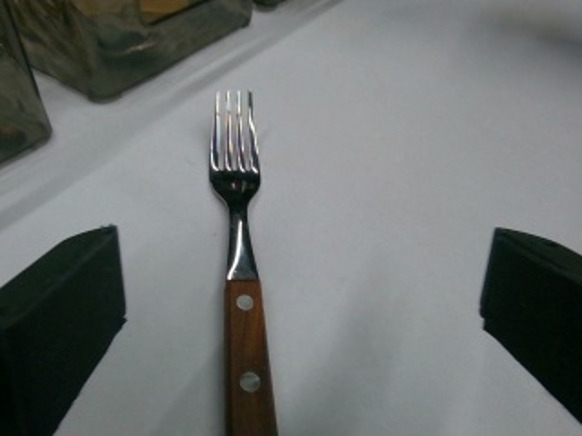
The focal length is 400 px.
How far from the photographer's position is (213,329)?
13.7 cm

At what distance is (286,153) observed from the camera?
20.6cm

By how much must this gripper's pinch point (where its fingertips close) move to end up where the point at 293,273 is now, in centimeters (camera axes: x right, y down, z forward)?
(-0.2, 1.5, 4.4)

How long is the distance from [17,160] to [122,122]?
53mm

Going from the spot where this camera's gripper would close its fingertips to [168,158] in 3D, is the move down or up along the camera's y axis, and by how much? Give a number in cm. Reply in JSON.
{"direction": "up", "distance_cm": 3.6}

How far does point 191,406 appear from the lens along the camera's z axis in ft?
0.393

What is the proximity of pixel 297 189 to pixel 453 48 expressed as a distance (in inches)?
8.75

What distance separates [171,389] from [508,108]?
10.61 inches

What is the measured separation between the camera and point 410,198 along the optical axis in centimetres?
19.8

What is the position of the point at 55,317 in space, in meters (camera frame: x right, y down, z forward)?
(-0.039, 0.017, 0.063)

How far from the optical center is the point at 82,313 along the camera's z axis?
0.071 meters

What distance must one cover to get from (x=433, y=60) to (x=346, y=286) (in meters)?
0.223

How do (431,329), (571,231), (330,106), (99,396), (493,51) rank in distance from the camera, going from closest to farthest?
(99,396) → (431,329) → (571,231) → (330,106) → (493,51)

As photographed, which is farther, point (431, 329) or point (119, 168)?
point (119, 168)

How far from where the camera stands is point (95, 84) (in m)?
0.202

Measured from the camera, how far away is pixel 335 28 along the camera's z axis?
1.040 ft

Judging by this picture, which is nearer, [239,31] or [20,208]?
[20,208]

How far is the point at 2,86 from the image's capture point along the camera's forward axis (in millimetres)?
154

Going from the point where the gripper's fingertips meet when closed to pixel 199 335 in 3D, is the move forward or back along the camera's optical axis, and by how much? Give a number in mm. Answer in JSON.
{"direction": "forward", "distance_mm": 21}

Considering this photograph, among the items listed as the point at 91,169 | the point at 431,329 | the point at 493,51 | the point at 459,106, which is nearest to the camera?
the point at 431,329

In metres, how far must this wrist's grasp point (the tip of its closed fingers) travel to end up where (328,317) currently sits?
0.046

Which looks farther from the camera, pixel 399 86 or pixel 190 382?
pixel 399 86

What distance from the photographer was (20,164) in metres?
0.173

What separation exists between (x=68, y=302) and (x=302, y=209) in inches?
4.91

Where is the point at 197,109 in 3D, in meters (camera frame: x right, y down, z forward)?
(-0.053, -0.061, 0.220)

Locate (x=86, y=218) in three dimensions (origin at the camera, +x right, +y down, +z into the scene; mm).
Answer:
(-86, 0, 160)

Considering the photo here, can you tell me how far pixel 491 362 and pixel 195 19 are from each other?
23.8 cm
